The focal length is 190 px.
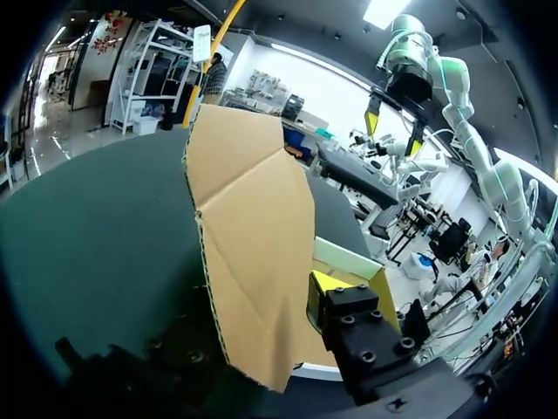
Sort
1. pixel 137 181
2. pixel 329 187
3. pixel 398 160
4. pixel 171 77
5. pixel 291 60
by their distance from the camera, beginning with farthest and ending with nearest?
pixel 291 60 > pixel 171 77 > pixel 398 160 > pixel 329 187 > pixel 137 181

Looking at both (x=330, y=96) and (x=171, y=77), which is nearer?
(x=171, y=77)

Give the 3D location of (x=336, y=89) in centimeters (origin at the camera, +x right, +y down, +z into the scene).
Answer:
(142.4, -295.6, 389.8)

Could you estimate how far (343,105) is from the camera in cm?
404.7

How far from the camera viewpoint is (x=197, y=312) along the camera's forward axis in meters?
0.144

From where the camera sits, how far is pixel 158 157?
0.342 meters

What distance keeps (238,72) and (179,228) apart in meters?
5.148

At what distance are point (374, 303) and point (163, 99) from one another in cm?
367.5

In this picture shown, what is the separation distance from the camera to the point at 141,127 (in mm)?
1981

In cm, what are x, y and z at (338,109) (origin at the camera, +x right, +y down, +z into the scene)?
(149.6, -244.9, 411.6)

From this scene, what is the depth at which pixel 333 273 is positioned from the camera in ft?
0.885

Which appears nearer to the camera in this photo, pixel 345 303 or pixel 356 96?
pixel 345 303

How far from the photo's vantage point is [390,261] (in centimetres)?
203.5

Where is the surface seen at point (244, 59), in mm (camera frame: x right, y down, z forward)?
(-948, -3834, 3691)

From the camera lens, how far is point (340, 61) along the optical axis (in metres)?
3.269

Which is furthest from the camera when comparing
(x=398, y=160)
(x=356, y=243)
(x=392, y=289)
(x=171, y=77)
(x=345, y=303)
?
(x=171, y=77)

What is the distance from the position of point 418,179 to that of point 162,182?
8.368 feet

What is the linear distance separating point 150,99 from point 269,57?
336.8 centimetres

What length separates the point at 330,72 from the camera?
370.9cm

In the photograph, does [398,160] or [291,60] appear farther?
[291,60]

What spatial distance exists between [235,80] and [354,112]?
10.570 ft

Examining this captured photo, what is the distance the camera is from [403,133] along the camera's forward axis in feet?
13.106

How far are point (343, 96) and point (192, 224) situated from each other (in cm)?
497.0
